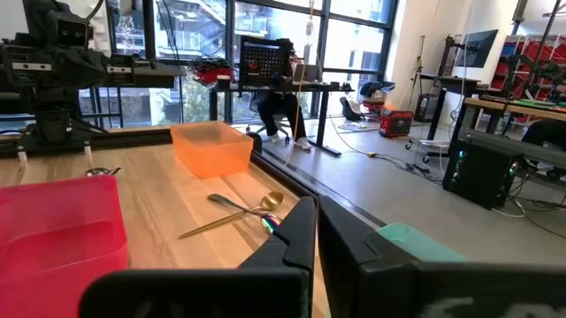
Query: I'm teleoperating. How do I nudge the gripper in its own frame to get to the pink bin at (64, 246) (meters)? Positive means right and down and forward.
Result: -0.284, 0.164, 0.190
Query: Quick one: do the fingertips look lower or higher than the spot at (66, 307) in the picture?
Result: higher
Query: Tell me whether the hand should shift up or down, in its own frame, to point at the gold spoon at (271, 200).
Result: down
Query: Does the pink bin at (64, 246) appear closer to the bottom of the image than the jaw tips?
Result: yes
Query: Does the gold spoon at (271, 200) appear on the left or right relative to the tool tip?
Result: left
